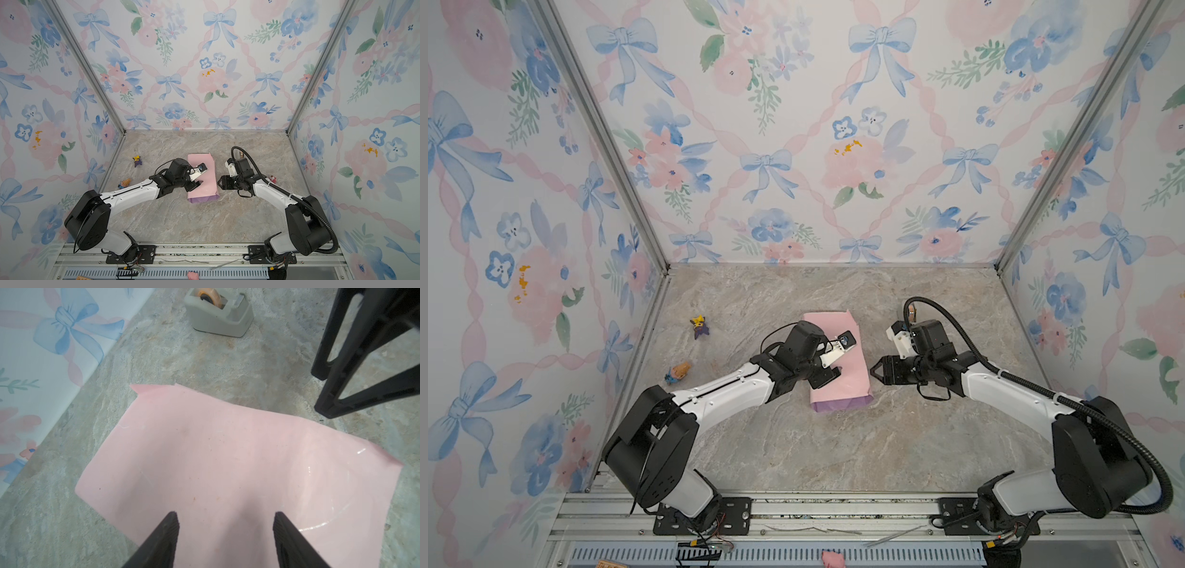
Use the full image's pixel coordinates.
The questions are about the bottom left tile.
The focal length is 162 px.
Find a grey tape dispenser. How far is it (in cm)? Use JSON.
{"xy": [220, 311], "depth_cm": 27.3}
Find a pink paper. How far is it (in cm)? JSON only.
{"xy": [225, 459], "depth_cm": 16.1}
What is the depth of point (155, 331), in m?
0.362
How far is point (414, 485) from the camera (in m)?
0.162
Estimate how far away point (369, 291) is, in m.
0.076
